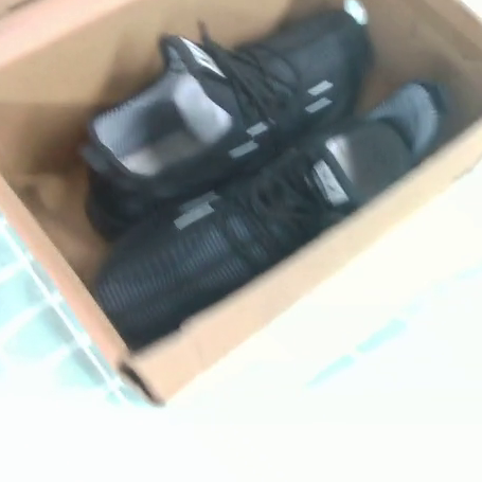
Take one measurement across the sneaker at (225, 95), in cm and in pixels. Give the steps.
Physical span ≈ 23.5 cm
Opposite edges: (87, 161), (365, 30)
Span in pixels = √((365 − 87)² + (161 − 30)²) = 307 px
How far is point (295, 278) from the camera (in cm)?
38.3
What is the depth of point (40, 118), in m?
0.451
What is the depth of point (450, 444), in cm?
40.6
